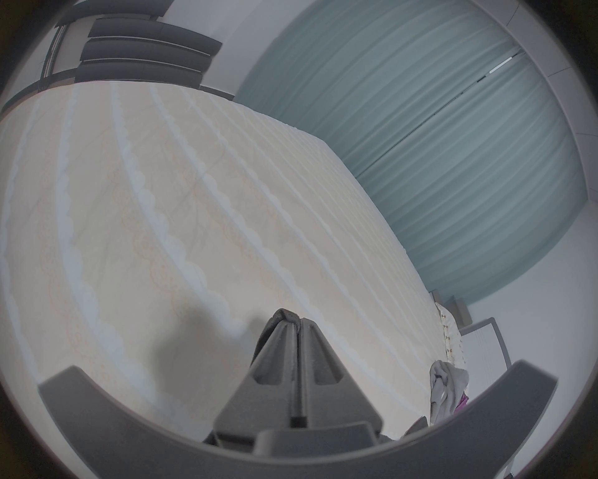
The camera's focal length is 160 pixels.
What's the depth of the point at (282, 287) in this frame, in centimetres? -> 16.5 cm from the camera.
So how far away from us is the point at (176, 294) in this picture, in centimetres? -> It's roughly 9.6 cm from the lens.
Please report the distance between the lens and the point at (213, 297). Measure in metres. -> The camera is 0.114 m from the point at (213, 297).
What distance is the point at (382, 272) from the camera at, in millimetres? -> 395 mm.
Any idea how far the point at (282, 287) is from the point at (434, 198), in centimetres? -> Roughly 140.6 cm in a straight line.
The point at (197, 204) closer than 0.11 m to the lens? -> No.
